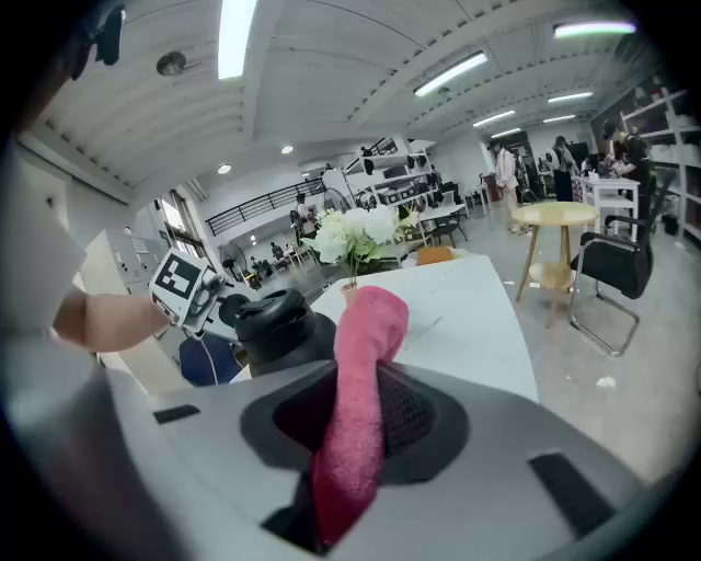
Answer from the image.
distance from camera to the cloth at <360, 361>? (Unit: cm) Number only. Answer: 9.4
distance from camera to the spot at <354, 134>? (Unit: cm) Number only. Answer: 276.5
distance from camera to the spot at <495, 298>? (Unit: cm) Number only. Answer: 32.1
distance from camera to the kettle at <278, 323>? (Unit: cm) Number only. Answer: 16.5
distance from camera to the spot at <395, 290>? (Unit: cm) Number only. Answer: 55.6
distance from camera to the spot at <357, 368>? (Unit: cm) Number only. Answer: 9.0
